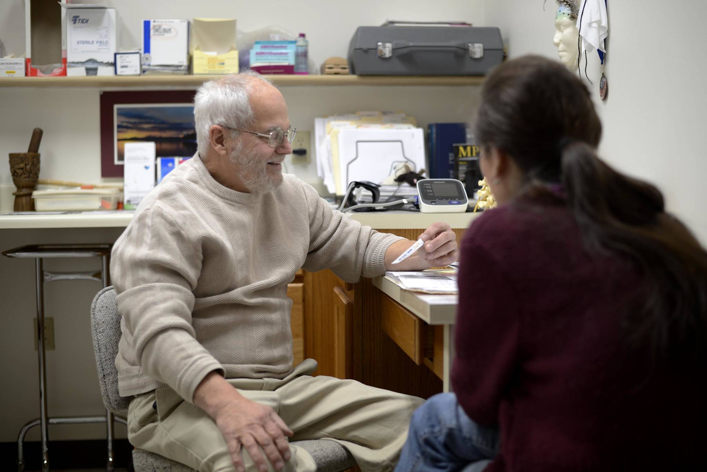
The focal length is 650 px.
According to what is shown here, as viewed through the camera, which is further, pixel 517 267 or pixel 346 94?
pixel 346 94

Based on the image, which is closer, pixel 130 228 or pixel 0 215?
pixel 130 228

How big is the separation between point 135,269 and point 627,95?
1.35 metres

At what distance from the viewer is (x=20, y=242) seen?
261 cm

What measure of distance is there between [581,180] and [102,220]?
182cm

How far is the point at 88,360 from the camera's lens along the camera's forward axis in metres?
2.66

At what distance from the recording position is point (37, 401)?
2.63 meters

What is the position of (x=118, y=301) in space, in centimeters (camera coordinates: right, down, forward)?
(-42, 12, 114)

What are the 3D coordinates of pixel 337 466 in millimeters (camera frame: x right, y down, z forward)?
(-30, 421, 1183)

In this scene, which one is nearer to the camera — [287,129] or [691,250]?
[691,250]

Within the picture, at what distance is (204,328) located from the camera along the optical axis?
1267mm

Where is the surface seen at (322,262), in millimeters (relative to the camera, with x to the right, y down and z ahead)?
(-74, 64, 1555)

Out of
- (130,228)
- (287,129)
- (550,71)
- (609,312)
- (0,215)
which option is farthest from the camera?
(0,215)

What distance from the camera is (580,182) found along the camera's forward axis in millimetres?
695

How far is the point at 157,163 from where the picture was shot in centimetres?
266

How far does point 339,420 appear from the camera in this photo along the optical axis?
4.11 ft

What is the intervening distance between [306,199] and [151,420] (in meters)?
0.61

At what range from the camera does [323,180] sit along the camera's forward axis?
2705 millimetres

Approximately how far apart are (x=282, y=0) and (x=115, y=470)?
1.98 meters

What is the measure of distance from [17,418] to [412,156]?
190 centimetres

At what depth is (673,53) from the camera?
1.55m

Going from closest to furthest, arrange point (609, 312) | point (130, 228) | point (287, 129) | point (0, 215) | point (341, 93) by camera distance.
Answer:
point (609, 312) → point (130, 228) → point (287, 129) → point (0, 215) → point (341, 93)

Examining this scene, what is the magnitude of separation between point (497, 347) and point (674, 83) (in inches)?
44.2
